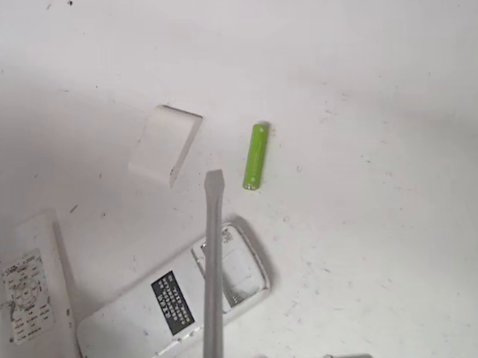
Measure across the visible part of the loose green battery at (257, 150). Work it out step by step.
Real size: about 4.7 cm
Edge pixels: (250, 190), (263, 121)
Apparent size = sqrt((263 - 250)^2 + (190 - 121)^2) = 70 px
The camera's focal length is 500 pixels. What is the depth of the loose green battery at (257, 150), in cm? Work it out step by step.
Distance = focal length * real size / apparent size = 500 * 4.7 / 70 = 33.6 cm
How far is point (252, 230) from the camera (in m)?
0.335
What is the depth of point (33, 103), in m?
0.435
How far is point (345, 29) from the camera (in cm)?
35.2
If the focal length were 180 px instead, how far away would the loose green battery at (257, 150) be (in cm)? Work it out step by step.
Distance = focal length * real size / apparent size = 180 * 4.7 / 70 = 12.1 cm
